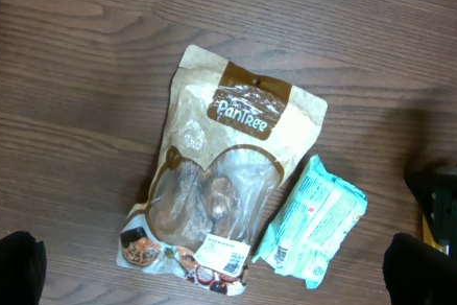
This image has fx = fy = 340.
Prompt: Hit the teal packet seen at column 318, row 215 from its right side, as seen in the image: would it move toward the picture's middle? Format: JSON
Response: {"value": "yes"}

Prompt: Measured horizontally, which side edge of the photo is a longer distance from the teal packet seen at column 318, row 215: right or left? Format: JSON
Response: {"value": "left"}

